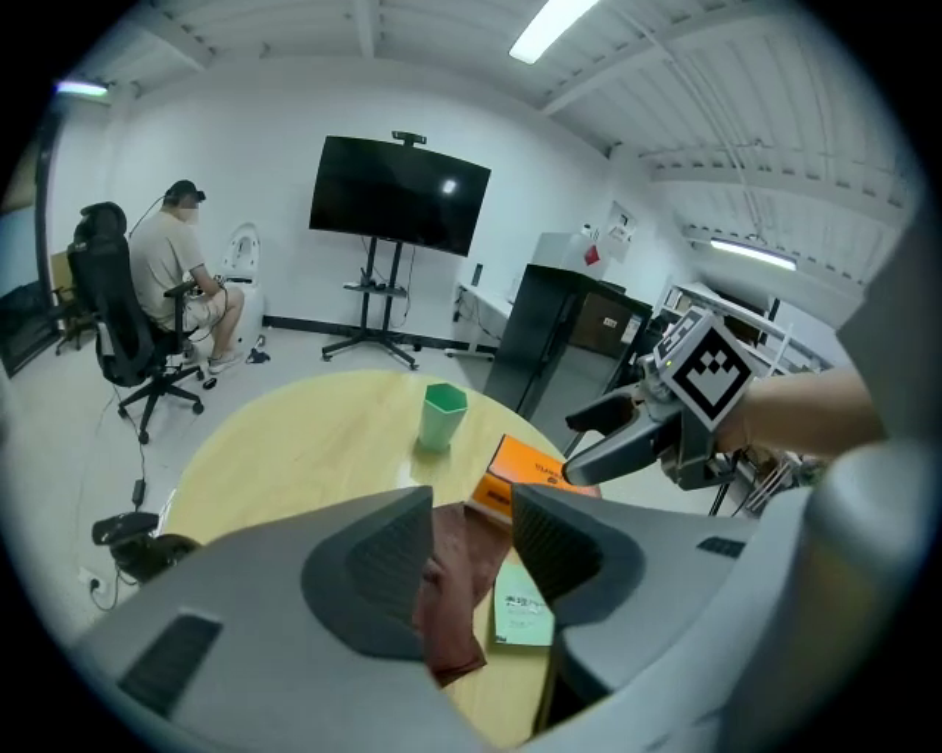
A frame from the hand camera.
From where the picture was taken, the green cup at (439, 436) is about 36.6cm away.
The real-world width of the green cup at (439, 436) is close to 6.1cm.
